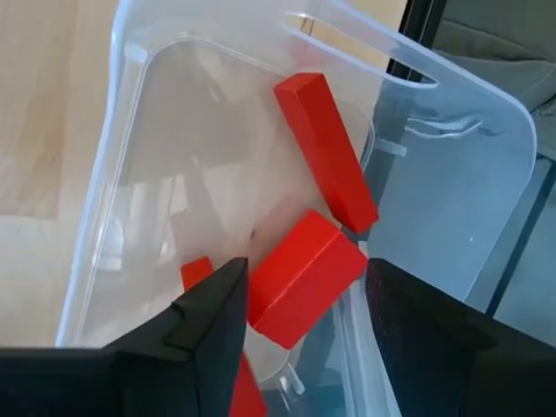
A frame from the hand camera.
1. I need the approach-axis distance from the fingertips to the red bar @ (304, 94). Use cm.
6.0
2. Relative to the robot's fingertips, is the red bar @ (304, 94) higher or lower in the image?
higher
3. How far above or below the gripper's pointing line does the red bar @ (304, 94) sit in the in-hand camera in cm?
4.8 up
